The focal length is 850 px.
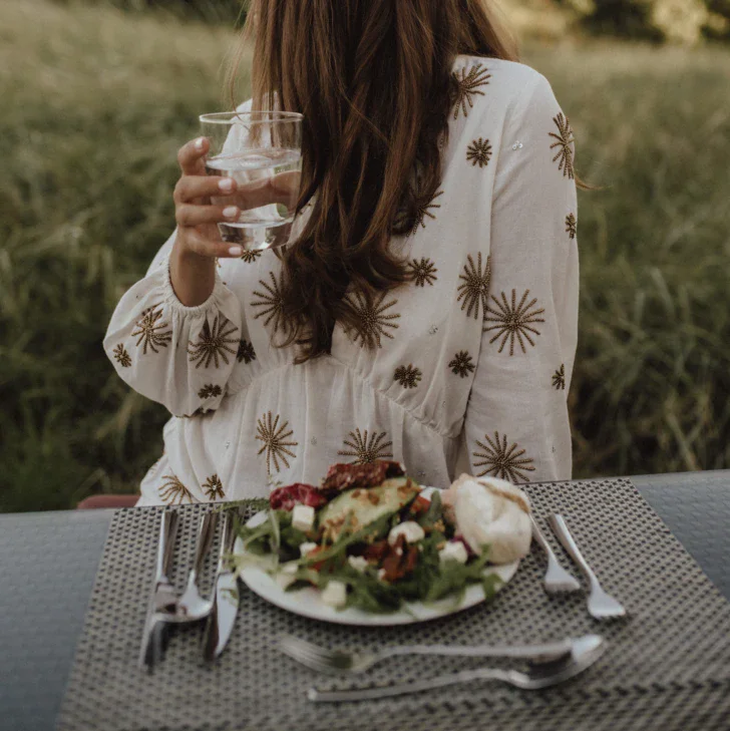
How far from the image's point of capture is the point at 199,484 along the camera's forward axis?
4.68ft

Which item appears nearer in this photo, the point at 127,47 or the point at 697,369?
the point at 697,369

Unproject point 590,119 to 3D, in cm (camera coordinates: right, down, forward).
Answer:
(99, -108, 376)

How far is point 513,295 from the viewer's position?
1.32 m

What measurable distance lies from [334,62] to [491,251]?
0.37 meters

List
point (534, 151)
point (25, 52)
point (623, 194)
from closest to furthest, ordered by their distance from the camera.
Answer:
point (534, 151) < point (623, 194) < point (25, 52)

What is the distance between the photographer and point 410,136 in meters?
1.28

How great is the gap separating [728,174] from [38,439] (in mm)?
2751

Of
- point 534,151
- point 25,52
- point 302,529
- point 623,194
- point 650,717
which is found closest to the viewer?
point 650,717

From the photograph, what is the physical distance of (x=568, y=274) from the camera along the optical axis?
1.36 metres

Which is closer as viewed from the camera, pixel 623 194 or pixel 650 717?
pixel 650 717

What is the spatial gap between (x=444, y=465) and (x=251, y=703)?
709 mm

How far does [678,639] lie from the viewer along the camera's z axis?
76 cm

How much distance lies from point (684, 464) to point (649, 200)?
1324mm

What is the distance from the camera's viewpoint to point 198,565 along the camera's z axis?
34.7 inches

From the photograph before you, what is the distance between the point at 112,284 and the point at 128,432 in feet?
1.60

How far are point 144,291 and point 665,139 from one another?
2868 millimetres

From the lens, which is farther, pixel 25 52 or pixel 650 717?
pixel 25 52

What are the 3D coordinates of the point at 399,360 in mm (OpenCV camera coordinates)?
(53, -8, 1308)

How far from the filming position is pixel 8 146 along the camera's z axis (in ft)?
11.0

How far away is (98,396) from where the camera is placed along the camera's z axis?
9.09 ft

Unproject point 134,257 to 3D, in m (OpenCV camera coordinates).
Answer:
(-0.81, -0.38, 3.00)

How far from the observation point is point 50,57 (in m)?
4.21
